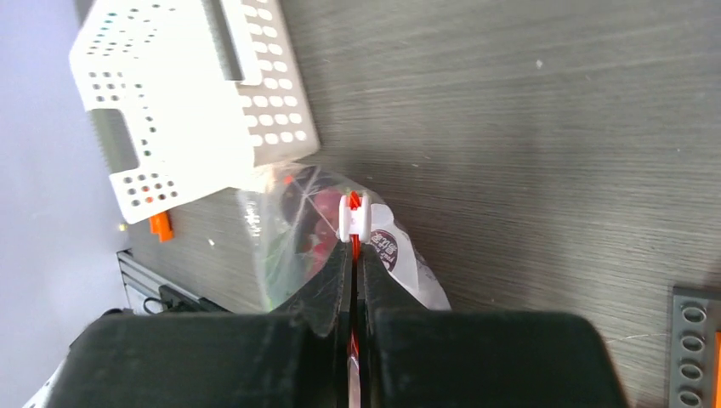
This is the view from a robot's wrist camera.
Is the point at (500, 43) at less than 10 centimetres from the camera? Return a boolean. False
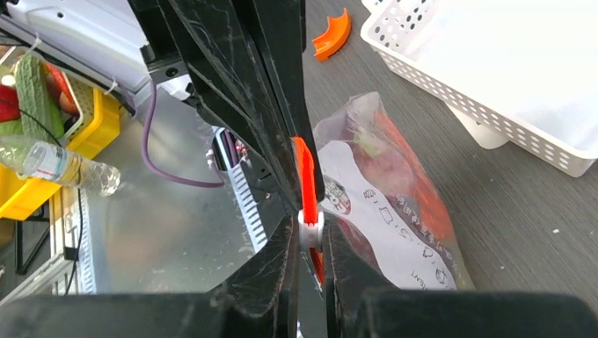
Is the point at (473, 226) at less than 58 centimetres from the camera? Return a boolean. True
